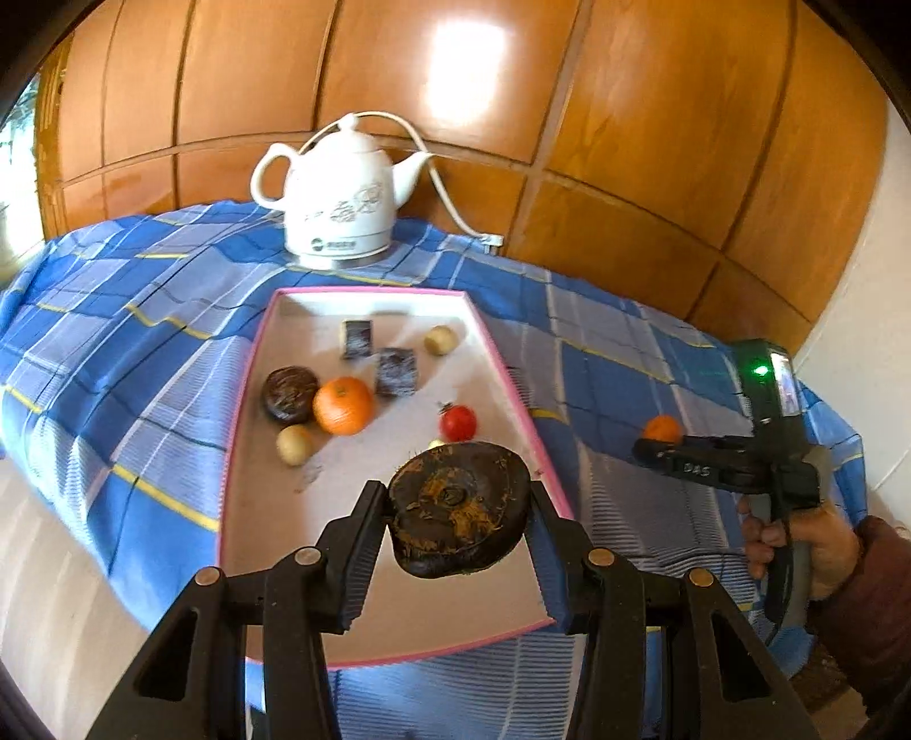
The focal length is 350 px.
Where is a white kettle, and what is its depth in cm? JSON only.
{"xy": [343, 196], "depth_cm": 34.3}
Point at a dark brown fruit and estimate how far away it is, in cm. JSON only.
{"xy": [289, 389], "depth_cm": 21.5}
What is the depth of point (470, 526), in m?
0.097
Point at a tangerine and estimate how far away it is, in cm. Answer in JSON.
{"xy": [343, 404], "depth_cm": 20.6}
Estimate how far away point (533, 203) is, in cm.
50.4
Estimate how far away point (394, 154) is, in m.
0.470
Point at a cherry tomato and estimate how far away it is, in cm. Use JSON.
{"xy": [456, 420], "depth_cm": 23.0}
